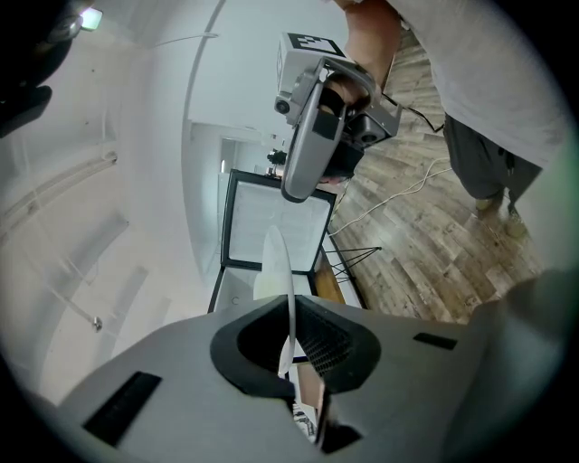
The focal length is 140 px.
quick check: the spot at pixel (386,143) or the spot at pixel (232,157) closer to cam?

The spot at pixel (386,143).

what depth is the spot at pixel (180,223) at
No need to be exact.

2.5 meters.

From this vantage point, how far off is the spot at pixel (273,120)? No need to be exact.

2.3 meters.

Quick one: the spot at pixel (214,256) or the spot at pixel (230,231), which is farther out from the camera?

The spot at pixel (214,256).

